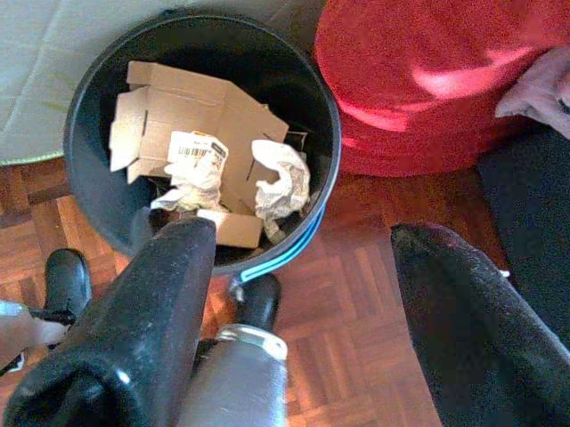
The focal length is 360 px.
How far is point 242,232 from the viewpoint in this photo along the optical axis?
44.1 cm

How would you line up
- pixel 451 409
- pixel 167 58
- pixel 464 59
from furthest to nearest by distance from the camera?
pixel 167 58, pixel 464 59, pixel 451 409

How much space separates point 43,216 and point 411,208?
0.677 metres

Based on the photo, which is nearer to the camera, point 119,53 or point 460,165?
point 119,53

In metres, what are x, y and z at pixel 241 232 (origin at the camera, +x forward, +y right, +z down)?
(0.441, -0.051, 0.026)

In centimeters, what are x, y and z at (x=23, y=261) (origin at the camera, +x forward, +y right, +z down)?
(64.7, -47.0, 9.0)

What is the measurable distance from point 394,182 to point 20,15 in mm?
581

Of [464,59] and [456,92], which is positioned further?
[456,92]

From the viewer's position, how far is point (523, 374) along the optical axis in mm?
55

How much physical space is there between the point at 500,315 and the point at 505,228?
2.222 ft

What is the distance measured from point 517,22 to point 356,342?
56.0cm

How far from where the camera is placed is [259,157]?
42.4cm

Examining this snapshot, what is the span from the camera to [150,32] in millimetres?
402

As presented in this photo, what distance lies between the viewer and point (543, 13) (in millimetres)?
208

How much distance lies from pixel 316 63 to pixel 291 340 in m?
0.475

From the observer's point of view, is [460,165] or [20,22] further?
[460,165]

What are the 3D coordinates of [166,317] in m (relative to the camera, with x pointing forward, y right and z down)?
(0.060, -0.020, 0.018)

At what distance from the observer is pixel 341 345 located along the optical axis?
2.138 ft

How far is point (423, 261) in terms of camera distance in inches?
3.24

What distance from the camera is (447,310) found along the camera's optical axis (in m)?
0.072

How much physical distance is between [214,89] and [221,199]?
14.9 centimetres

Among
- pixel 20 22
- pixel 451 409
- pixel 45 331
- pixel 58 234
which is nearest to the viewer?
pixel 451 409

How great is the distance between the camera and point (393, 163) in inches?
23.57
